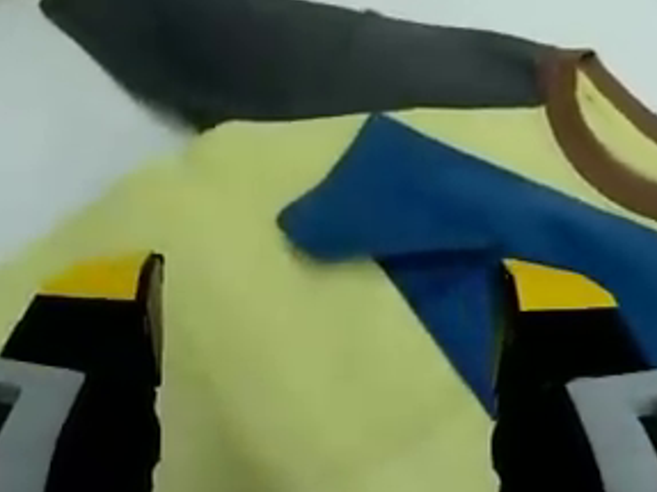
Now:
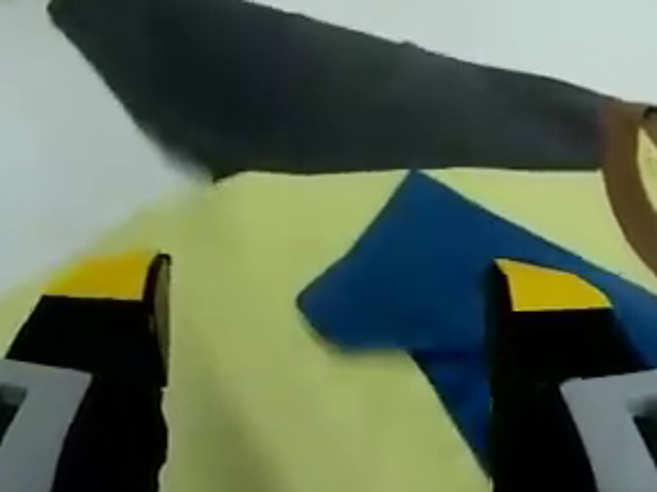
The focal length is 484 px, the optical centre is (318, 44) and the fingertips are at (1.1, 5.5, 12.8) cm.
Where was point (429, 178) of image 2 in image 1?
[390, 119]
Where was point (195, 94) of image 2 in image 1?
[180, 66]
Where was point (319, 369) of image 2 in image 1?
[298, 280]
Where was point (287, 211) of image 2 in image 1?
[265, 150]
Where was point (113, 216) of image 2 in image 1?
[107, 175]
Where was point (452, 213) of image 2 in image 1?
[411, 147]
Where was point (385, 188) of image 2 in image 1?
[351, 129]
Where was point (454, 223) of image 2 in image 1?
[413, 154]
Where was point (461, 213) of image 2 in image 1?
[419, 146]
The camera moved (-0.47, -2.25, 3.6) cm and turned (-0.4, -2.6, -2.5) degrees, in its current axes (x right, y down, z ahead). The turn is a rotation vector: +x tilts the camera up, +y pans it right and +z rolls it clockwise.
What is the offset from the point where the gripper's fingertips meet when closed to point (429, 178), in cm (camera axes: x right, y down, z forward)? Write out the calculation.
In image 1: (390, 119)
Lens distortion: too large to triangulate
Estimated depth ≈ 21.2 cm
Right of the camera ≈ 5.1 cm
Down from the camera ≈ 6.2 cm
Offset = (right, down, depth) - fingertips = (5.1, 6.2, 21.2) - (1.1, 5.5, 12.8) = (4.0, 0.7, 8.4) cm
Between the fingers? no
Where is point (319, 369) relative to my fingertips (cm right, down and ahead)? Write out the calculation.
In image 1: (298, 280)
Lens distortion: too large to triangulate
Estimated depth ≈ 15.7 cm
Right of the camera ≈ 0.0 cm
Down from the camera ≈ 12.6 cm
Offset = (right, down, depth) - fingertips = (0.0, 12.6, 15.7) - (1.1, 5.5, 12.8) = (-1.1, 7.1, 2.9) cm
Between the fingers? no
